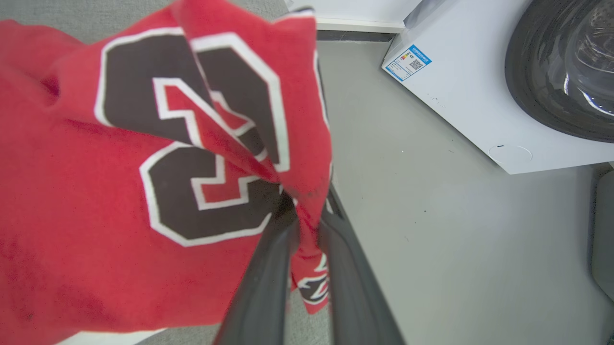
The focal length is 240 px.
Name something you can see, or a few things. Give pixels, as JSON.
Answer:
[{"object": "washer", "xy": [470, 96]}]

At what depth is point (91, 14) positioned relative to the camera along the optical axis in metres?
0.142
